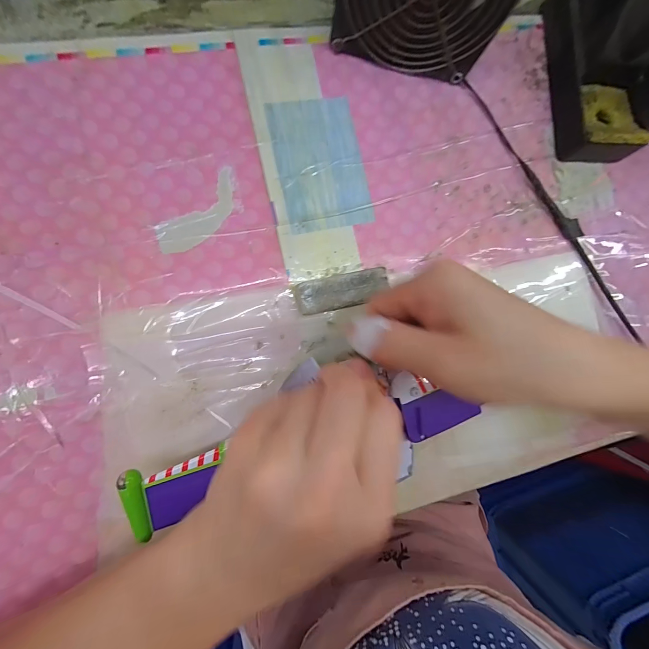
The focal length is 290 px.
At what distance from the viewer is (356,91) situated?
233mm

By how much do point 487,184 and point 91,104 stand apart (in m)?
0.311

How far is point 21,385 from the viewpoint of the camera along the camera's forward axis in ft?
0.600

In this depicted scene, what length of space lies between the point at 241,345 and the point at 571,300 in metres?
0.288

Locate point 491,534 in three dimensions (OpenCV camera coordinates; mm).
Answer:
(396, 497, 677)

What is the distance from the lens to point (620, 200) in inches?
10.48

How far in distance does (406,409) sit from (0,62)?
0.364 metres

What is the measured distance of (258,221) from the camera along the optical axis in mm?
216

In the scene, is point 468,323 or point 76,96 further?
point 76,96

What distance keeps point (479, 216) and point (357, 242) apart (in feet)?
0.366

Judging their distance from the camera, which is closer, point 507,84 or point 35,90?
point 35,90

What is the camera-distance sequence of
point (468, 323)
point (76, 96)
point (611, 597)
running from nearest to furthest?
point (468, 323), point (76, 96), point (611, 597)

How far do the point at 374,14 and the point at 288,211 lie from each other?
14.7cm

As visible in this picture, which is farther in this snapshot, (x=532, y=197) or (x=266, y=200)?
(x=532, y=197)

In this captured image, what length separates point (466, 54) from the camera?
0.220 meters

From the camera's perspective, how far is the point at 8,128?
0.192 metres

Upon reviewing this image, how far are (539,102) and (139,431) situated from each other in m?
0.422

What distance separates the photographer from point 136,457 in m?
0.190

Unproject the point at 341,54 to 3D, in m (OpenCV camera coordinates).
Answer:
(0.014, -0.219, 0.232)

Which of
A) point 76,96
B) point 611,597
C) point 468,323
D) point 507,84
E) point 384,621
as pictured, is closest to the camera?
point 468,323

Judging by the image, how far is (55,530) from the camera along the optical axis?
0.591 feet

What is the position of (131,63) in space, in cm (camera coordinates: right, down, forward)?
(-13.9, -18.9, 20.7)

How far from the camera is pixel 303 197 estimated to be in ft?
0.731
